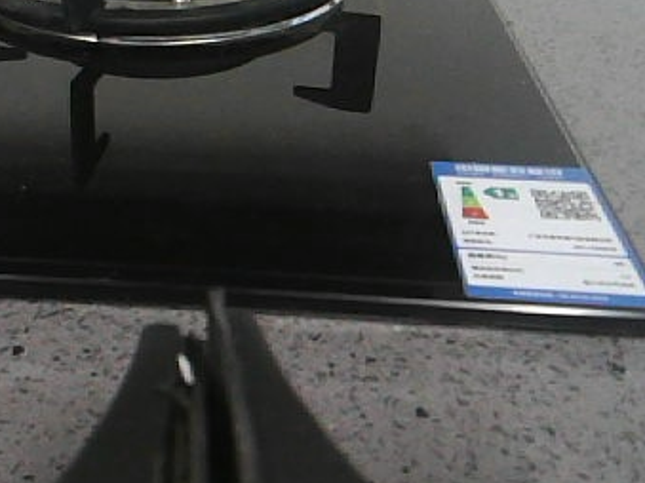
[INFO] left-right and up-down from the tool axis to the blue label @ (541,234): Right 9.1 cm, down 4.2 cm.
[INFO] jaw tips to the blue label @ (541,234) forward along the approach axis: 12.8 cm.
